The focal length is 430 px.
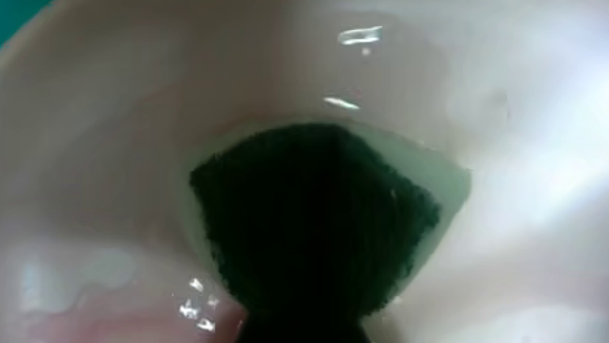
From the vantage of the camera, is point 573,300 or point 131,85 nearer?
point 131,85

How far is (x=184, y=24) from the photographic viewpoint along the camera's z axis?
8.1 cm

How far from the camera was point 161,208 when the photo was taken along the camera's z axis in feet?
0.32

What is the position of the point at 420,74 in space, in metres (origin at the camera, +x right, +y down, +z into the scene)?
(0.024, -0.020, 0.088)

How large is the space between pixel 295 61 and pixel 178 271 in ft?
0.18

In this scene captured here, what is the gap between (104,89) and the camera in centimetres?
8.5

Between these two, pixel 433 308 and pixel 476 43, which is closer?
pixel 476 43

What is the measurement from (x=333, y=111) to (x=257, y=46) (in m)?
0.02

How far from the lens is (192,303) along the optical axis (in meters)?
0.10

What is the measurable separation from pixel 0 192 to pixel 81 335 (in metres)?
0.04

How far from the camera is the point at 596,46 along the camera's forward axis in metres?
0.09

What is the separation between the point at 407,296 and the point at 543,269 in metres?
0.04

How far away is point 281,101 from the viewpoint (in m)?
0.09

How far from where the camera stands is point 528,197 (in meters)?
0.10

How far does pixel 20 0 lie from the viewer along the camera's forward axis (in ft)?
0.25

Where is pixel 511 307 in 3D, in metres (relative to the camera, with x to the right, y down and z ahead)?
(0.054, 0.035, 0.111)
